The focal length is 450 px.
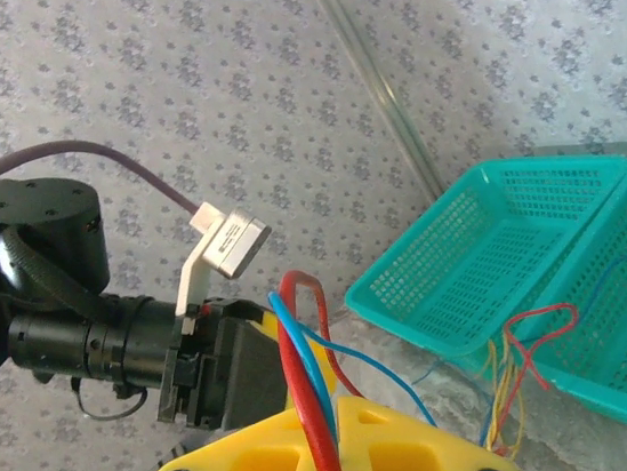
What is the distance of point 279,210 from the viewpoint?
83.9 cm

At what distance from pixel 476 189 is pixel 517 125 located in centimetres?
11.9

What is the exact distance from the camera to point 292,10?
805 millimetres

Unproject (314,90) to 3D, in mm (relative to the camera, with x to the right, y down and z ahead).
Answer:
(3, -269, 841)

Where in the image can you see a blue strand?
(310,375)

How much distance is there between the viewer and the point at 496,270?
67.3cm

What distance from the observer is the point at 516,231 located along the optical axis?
716mm

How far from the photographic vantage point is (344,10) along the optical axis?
0.828 metres

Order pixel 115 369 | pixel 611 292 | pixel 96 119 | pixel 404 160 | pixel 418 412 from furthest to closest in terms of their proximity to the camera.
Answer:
pixel 404 160 > pixel 96 119 > pixel 418 412 > pixel 611 292 > pixel 115 369

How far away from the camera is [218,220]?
0.283 m

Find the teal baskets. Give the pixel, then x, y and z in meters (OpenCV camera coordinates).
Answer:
[476, 262], at (0.266, 0.044, 0.715)

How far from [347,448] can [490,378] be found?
51.1 cm

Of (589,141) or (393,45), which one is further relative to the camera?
(393,45)

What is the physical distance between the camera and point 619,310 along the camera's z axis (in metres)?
0.476

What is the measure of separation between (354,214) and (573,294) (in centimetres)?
51.0

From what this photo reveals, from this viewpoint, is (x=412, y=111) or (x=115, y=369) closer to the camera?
(x=115, y=369)

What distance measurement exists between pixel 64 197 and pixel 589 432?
491 millimetres

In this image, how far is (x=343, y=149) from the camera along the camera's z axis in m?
0.883

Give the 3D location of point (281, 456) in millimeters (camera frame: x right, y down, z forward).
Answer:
(-5, 36, 71)
